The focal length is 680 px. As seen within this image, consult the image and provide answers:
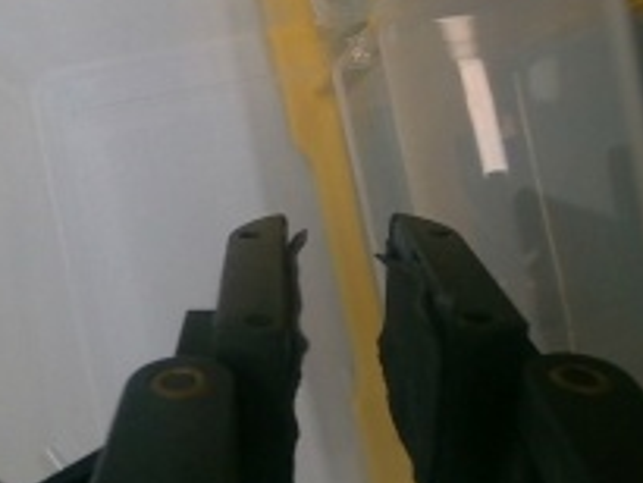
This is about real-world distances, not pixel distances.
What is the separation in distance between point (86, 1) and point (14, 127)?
0.052 metres

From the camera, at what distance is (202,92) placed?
0.245 metres

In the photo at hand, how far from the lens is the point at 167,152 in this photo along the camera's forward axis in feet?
0.799

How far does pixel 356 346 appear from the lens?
24.7 cm

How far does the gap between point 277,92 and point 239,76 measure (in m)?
0.015

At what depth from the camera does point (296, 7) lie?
241 millimetres

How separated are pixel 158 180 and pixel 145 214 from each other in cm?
1.3

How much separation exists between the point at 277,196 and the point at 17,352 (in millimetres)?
109

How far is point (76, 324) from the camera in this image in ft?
0.789

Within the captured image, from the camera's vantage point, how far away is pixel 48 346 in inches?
9.42

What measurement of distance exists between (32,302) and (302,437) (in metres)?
0.110

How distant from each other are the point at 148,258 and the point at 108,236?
0.017 m

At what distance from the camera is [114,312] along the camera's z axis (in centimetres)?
24.3

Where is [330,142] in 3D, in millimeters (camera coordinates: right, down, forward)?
(3, -35, 239)

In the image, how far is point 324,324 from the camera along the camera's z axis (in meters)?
0.255

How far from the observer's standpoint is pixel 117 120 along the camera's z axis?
0.240 metres

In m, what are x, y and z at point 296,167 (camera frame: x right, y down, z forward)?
(-0.010, -0.027, 0.251)

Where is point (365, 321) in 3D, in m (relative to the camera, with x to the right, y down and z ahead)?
(0.015, 0.028, 0.242)
